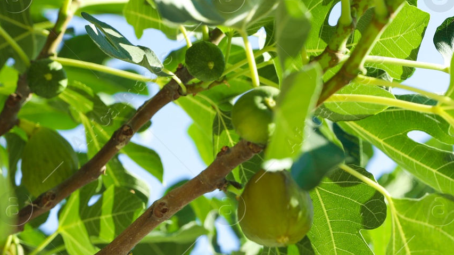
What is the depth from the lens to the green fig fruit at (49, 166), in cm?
96.7
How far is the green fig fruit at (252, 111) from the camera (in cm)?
76.4
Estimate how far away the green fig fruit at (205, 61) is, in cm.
83.4
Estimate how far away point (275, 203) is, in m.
0.79
